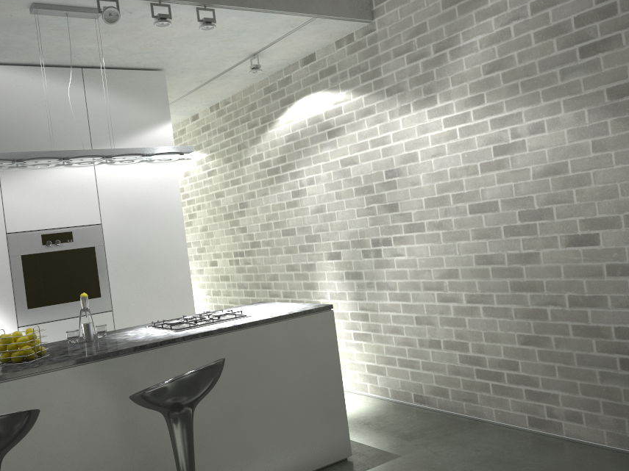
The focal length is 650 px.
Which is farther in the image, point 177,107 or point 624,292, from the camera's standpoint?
point 177,107

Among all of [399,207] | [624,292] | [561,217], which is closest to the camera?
[624,292]

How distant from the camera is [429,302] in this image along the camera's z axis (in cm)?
484

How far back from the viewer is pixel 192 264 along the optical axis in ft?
27.1

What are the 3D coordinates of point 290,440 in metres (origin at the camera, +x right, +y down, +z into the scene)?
(-0.14, 1.21, 3.88)

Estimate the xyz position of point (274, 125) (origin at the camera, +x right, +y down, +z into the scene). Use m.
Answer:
(-0.39, -1.07, 6.32)

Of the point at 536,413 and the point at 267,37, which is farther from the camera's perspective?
the point at 267,37

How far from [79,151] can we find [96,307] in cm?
166

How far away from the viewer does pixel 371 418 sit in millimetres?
4915

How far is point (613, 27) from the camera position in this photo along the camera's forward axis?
3453 millimetres

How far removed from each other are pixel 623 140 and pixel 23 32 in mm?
3770

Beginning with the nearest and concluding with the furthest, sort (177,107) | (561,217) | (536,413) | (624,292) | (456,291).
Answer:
(624,292)
(561,217)
(536,413)
(456,291)
(177,107)

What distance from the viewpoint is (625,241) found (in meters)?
3.54

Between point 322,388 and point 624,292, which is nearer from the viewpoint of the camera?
point 624,292

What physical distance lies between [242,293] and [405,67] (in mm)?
3435

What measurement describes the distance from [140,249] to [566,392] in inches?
133

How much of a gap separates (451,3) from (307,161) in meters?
2.06

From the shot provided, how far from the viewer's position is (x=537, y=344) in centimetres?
409

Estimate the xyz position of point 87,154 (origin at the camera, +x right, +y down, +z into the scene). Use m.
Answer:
(-1.38, -0.49, 3.95)

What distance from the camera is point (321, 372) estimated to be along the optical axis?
13.2 feet

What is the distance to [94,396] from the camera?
3.26 meters

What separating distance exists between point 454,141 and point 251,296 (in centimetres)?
335

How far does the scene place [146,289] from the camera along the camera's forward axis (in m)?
5.39
